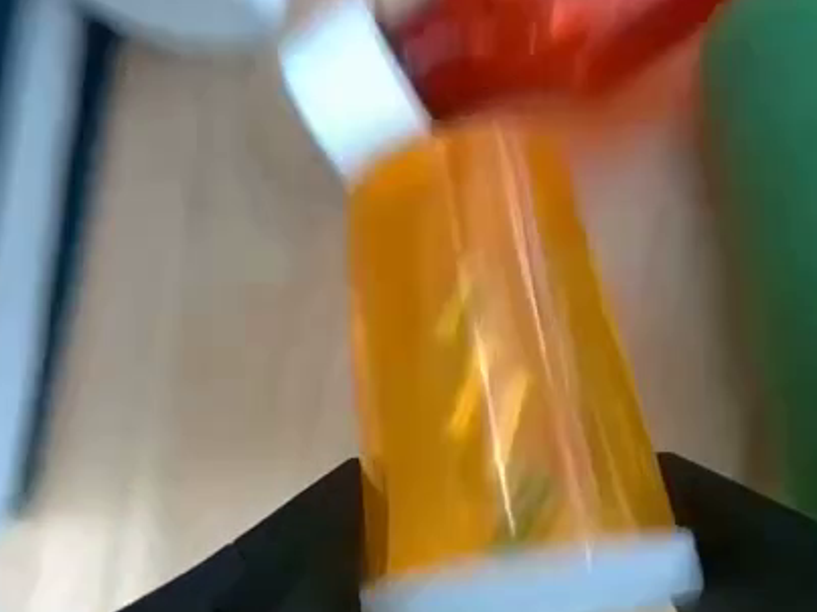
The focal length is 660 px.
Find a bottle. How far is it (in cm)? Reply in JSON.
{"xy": [524, 536], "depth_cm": 7.2}
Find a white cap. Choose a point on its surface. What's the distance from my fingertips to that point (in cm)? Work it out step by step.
Where the fingertips would meet: pixel (506, 477), depth ≈ 11.0 cm
White cap: pixel (347, 82), depth ≈ 9.4 cm
Ahead = object depth - fingertip depth = 9.4 - 11.0 = -1.6 cm
Right of the fingertips ≈ -2.4 cm
Down from the fingertips ≈ -5.9 cm
Total distance = √(ahead² + right² + down²) = √((-1.6)² + (-2.4)² + (-5.9)²) = 6.6 cm
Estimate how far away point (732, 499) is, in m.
0.085
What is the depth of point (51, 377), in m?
0.140
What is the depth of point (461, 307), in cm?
8.1
